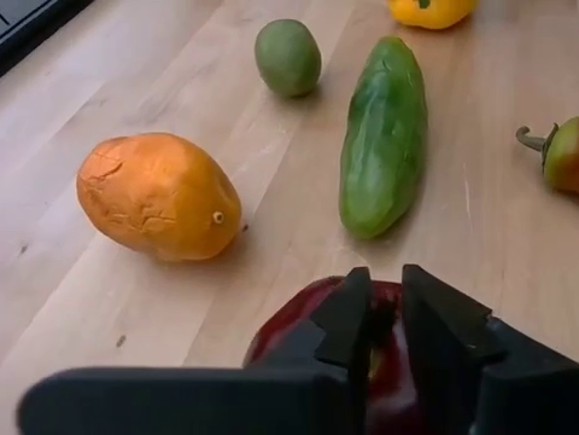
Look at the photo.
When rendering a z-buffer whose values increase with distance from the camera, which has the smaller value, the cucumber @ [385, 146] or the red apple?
The red apple.
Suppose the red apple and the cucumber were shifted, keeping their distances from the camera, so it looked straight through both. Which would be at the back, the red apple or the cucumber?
The cucumber.
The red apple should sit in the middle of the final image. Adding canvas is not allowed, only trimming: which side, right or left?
Left.
